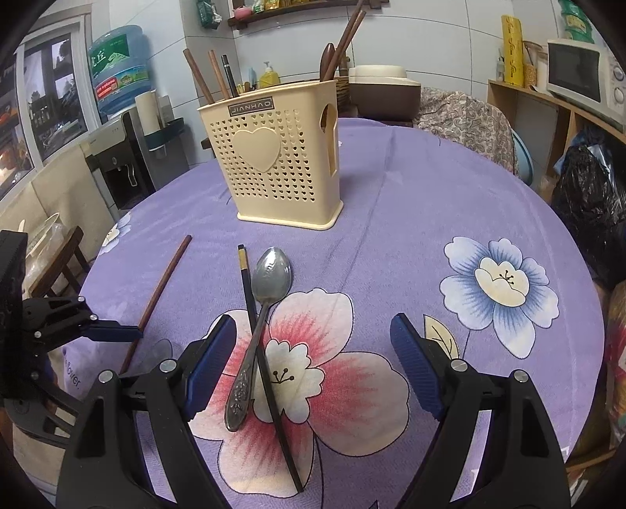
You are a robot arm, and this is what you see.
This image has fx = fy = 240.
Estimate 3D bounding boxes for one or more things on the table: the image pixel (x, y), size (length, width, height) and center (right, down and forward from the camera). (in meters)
1. metal spoon: [272, 278]; [0.154, 0.033, 0.019]; [-0.040, 0.059, 0.173] m

